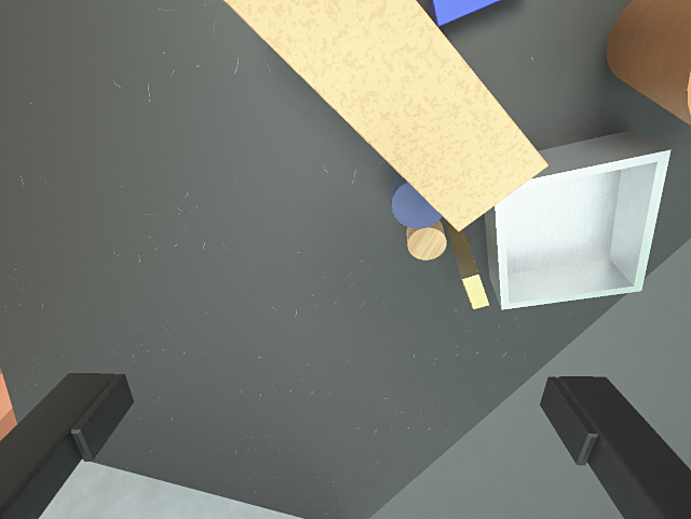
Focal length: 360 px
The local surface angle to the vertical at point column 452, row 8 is 90 deg.
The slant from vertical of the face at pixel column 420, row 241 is 90 deg.
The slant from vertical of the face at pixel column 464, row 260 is 0 deg.
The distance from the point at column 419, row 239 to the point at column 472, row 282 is 7 cm.
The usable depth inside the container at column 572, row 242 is 4 cm.
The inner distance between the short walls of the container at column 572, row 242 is 11 cm.
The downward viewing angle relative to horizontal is 55 deg.
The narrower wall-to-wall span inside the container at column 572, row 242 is 10 cm.
